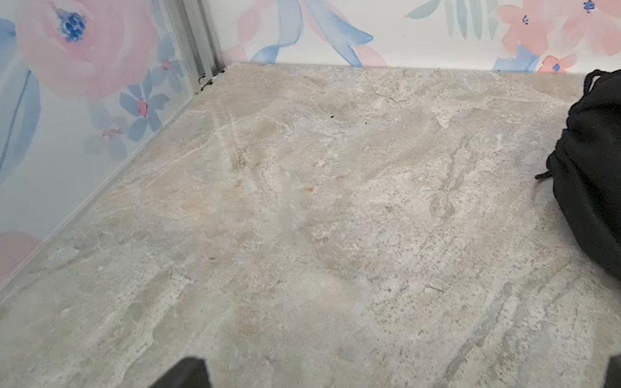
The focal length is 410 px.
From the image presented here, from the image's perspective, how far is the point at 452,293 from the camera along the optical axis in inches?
9.07

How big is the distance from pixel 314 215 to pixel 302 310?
0.231 feet

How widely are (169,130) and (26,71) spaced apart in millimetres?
106

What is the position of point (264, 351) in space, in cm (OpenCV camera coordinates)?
(-2.0, 7.4, 23.4)

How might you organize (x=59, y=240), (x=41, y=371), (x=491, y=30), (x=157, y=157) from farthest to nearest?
1. (x=491, y=30)
2. (x=157, y=157)
3. (x=59, y=240)
4. (x=41, y=371)

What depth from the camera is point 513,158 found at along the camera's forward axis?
0.983 feet

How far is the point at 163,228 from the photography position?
0.318 meters

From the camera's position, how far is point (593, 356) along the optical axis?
0.188m

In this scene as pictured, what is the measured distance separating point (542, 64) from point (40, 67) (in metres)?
0.482

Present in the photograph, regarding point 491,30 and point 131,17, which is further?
point 131,17

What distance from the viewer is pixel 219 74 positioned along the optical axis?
20.49 inches

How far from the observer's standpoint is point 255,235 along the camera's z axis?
295 millimetres

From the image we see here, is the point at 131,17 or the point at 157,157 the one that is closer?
the point at 157,157

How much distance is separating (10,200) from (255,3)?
0.293 meters

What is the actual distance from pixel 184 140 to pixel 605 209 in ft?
1.114

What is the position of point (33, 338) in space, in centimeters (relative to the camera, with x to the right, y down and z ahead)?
(-14.2, 6.9, 27.3)

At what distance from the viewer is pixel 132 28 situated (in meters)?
0.453

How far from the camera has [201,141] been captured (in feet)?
1.291

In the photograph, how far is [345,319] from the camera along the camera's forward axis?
23.5 cm

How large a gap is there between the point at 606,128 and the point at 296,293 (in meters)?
0.202

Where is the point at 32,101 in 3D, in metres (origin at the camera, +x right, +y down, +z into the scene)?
(-0.211, -0.072, 0.378)

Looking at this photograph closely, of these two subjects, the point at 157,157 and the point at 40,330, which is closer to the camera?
the point at 40,330

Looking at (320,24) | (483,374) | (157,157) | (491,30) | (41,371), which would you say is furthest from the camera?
(320,24)
